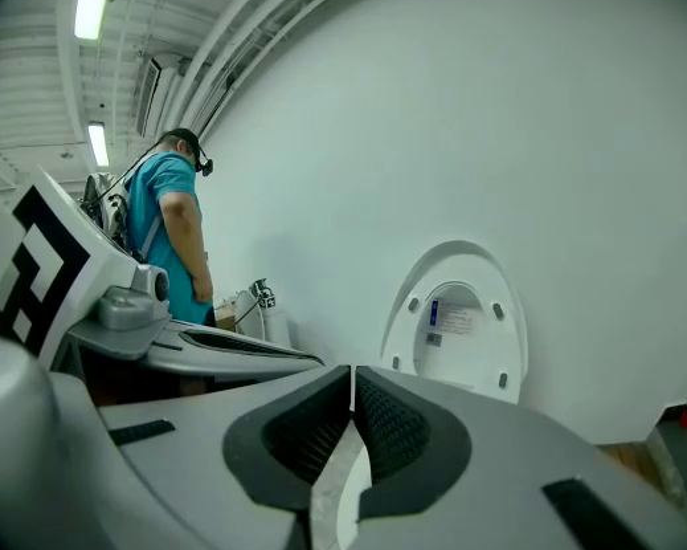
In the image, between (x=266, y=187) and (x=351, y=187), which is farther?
(x=266, y=187)

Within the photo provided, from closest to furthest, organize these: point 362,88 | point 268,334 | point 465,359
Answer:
point 465,359 < point 362,88 < point 268,334

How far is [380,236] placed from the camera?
2.569ft

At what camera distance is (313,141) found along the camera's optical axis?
966mm

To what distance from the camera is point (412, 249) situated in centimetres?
70.4

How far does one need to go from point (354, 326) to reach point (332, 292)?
19.6 centimetres

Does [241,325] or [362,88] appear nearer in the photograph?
[362,88]

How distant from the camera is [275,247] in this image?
48.89 inches

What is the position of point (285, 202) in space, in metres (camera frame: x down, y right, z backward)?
(-0.433, -0.351, -1.143)

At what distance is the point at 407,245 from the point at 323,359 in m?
0.792

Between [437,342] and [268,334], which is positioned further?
[268,334]

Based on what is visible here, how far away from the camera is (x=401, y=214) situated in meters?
0.715

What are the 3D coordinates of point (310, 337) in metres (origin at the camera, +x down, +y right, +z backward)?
(0.364, -0.196, -1.146)

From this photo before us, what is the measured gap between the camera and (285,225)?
1.163 meters

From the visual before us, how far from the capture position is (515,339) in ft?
1.346

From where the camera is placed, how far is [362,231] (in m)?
0.836

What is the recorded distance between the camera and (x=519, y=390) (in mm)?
378

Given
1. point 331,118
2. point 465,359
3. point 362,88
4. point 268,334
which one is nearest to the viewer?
point 465,359

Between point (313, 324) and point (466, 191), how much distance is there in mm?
967

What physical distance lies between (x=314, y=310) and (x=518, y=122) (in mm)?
1203

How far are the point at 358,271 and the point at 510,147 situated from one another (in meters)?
0.737

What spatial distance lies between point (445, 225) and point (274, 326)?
39.48 inches

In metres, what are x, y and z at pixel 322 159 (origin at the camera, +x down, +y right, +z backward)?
(-0.584, -0.113, -0.936)
